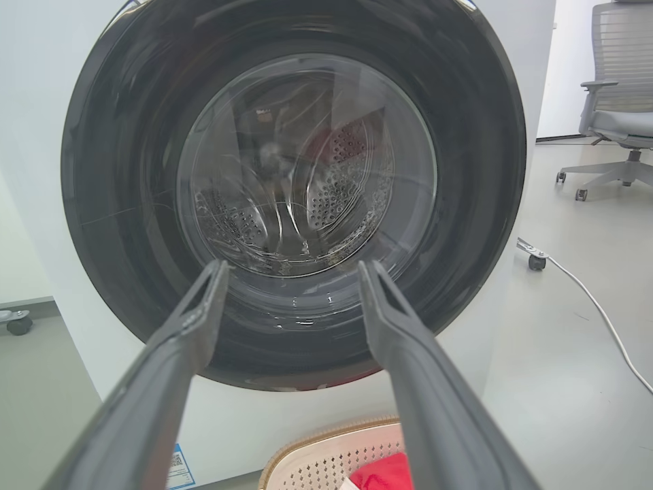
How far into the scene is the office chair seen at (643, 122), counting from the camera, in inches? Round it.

67 in

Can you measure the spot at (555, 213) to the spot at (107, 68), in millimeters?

1994 mm

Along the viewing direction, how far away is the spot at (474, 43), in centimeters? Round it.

33 cm

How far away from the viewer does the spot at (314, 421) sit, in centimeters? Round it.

52 cm

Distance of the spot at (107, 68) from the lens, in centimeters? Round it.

25 cm

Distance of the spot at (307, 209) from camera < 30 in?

yes

